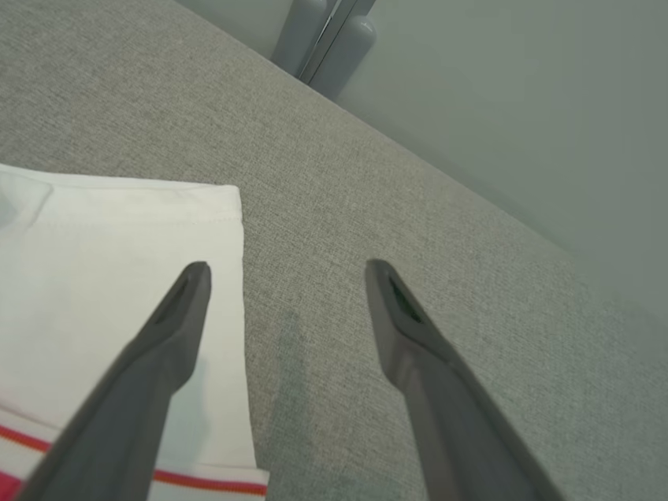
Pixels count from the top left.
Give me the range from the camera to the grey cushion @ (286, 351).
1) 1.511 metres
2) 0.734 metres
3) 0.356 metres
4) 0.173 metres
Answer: 4
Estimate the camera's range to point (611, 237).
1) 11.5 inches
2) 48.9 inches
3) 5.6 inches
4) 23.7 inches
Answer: 4
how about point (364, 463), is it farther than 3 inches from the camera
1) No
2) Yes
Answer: 2
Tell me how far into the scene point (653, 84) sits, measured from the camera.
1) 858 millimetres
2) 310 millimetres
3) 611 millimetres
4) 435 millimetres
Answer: 4
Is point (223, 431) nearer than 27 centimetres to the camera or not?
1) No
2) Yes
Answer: 2
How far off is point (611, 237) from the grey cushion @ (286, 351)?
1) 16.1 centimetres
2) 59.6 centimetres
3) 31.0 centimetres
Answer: 2
